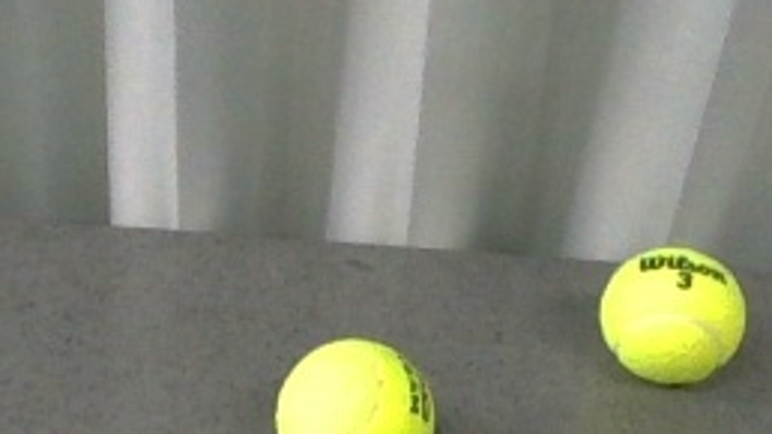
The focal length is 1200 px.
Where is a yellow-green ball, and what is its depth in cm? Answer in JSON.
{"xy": [674, 300], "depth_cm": 57.2}
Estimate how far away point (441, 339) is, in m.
0.633
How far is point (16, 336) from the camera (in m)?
0.611
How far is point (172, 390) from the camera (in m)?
0.579
